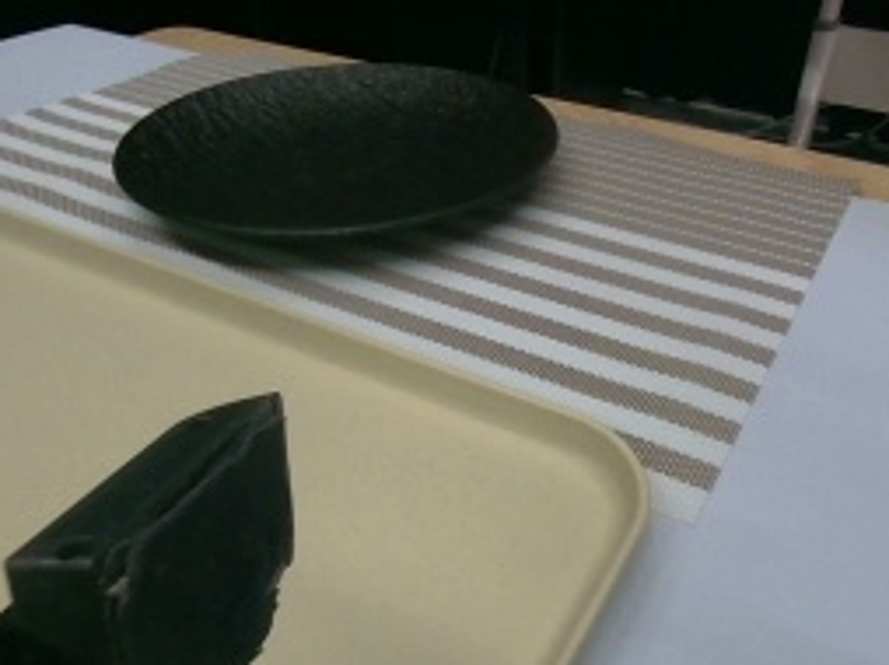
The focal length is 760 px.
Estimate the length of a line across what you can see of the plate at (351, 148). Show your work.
Actual size ~ 20.2 cm
Edges: (117, 170), (556, 131)
Size in pixels = sqrt((556 - 117)**2 + (170 - 131)**2) = 441 px
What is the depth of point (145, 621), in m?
0.063
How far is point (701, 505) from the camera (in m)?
0.221
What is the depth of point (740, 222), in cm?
35.5
